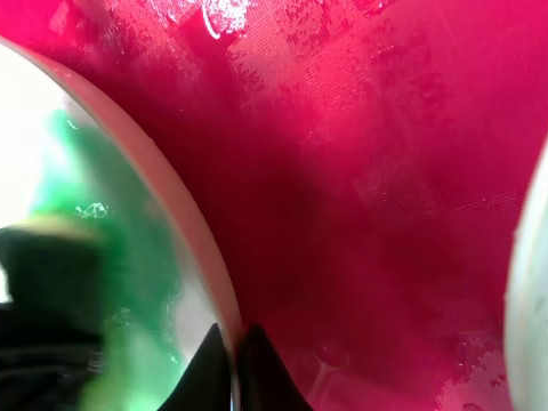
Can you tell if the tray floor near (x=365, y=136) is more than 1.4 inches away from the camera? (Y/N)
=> Y.
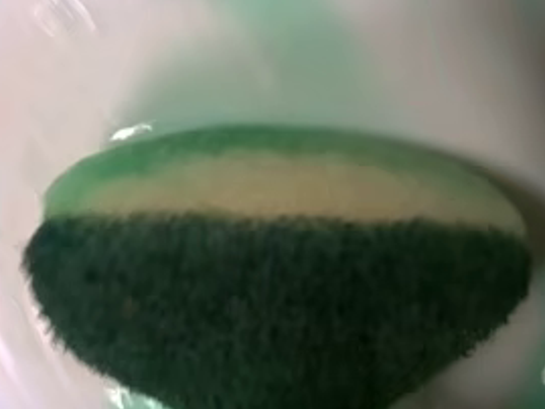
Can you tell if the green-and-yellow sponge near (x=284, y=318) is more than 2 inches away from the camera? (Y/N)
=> Y.
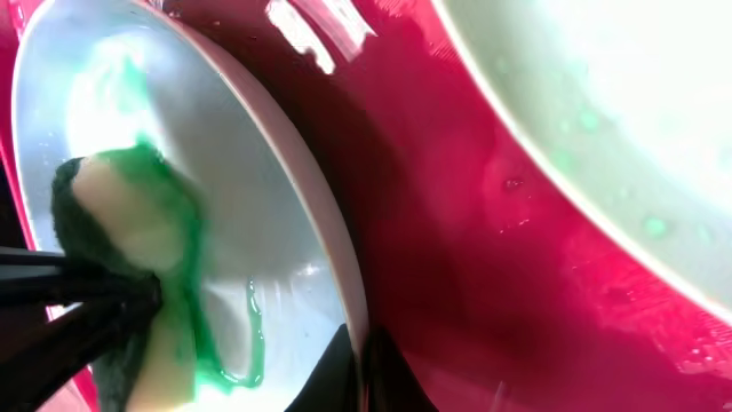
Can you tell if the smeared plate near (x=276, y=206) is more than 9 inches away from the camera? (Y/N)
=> N.
